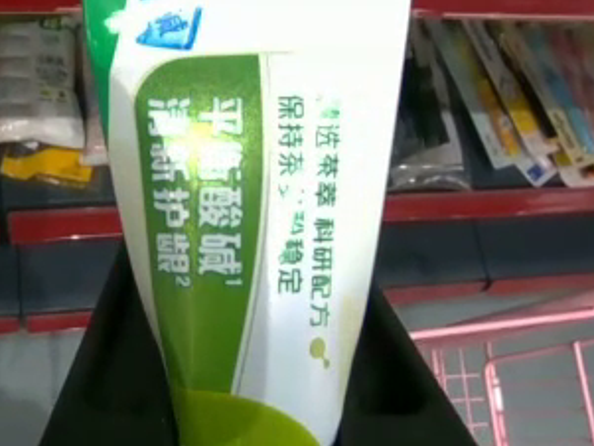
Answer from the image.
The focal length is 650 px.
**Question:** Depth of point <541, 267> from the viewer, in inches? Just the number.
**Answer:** 52.4

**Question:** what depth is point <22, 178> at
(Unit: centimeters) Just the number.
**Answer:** 67.3

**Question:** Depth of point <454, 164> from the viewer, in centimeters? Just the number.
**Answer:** 83.5

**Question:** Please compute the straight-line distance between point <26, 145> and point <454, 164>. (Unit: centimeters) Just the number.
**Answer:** 50.8

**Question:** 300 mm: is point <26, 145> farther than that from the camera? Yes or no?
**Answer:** Yes.

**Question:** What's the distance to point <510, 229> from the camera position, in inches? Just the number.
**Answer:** 52.6

